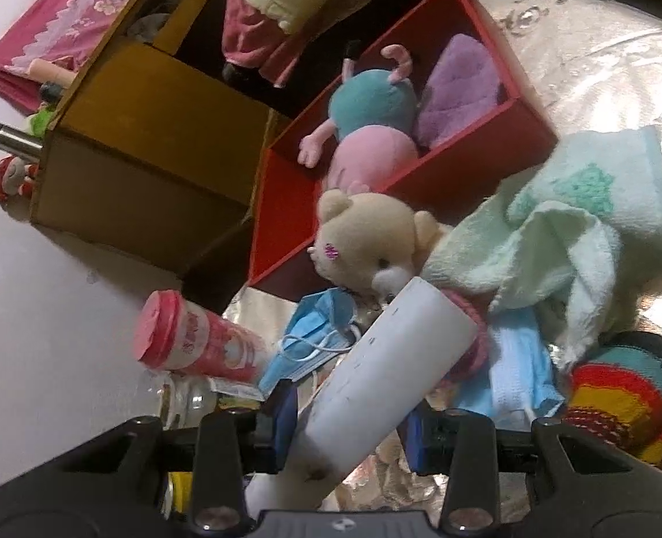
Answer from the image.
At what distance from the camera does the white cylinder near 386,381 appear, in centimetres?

11.0 centimeters.

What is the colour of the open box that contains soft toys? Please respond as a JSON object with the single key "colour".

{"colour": "red"}

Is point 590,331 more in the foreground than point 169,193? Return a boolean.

True

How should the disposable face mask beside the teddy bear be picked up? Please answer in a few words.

Gently, by its ear loops.

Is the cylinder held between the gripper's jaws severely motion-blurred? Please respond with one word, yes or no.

No

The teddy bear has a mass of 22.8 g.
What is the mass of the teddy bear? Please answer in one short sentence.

The teddy bear has a mass of 22.8 g.

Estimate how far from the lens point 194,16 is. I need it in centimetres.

103.1 centimeters.

